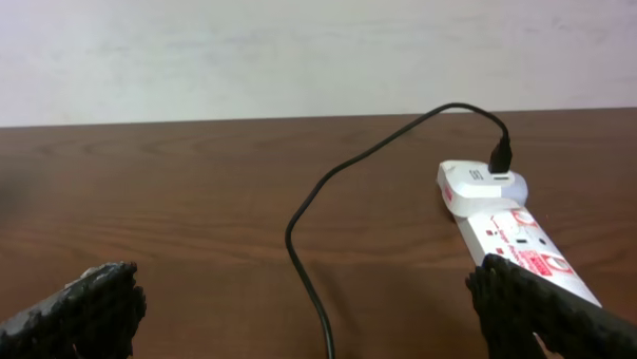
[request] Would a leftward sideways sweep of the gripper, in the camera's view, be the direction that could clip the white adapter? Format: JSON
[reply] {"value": "no"}
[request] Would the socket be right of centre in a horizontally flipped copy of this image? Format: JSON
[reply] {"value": "no"}
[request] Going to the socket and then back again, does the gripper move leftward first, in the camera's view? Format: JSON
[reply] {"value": "no"}
